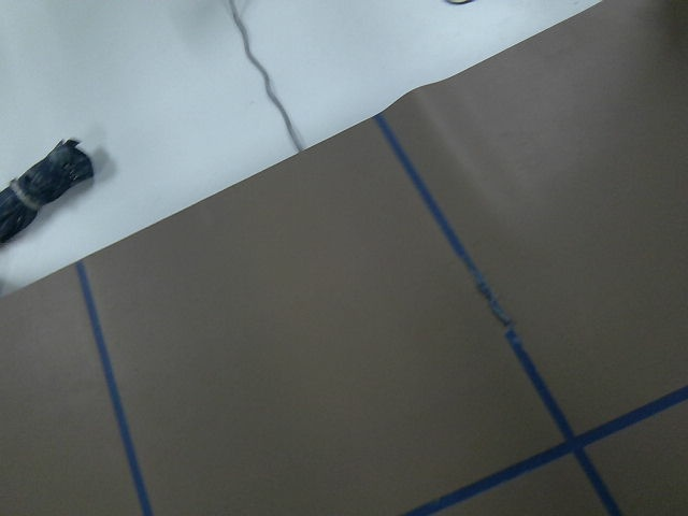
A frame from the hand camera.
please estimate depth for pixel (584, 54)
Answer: 55.4 centimetres
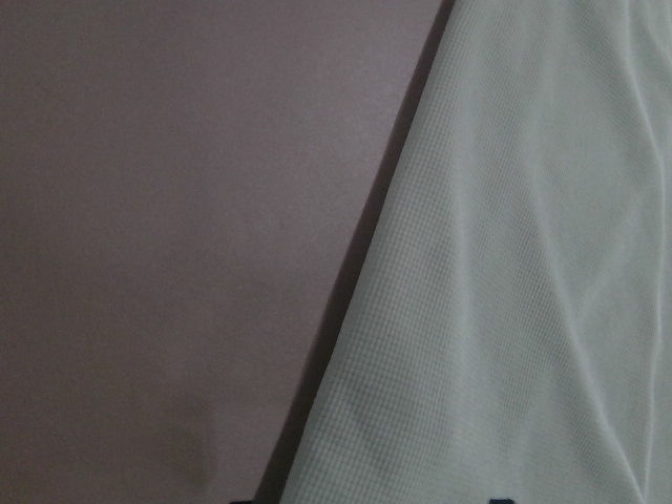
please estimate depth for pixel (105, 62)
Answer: 15.3 centimetres
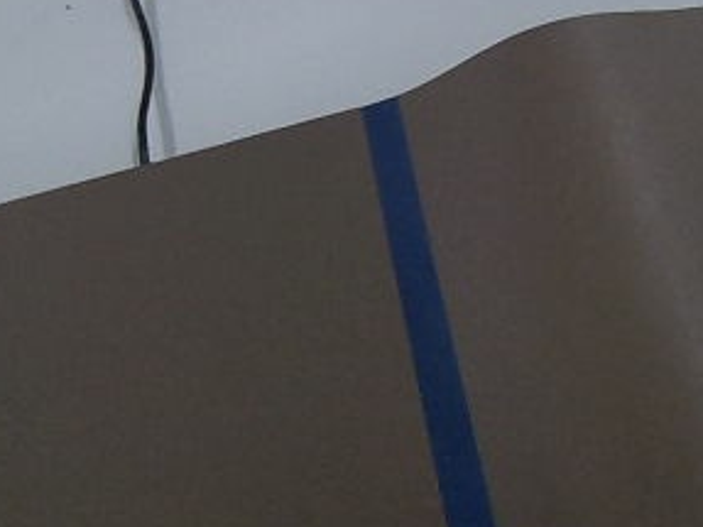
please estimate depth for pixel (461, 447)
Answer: 26.4 centimetres
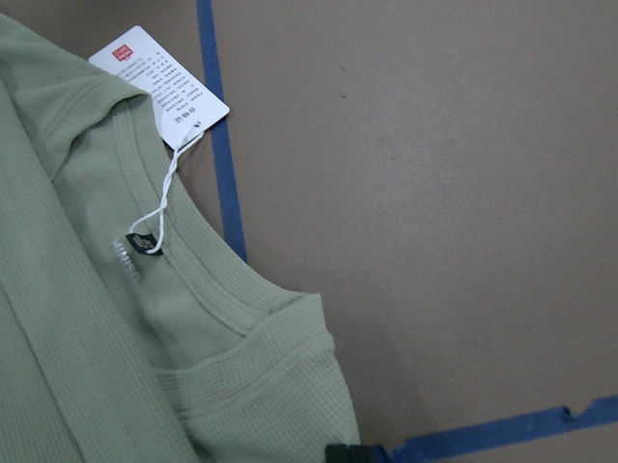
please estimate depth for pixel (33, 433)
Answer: 18.6 centimetres
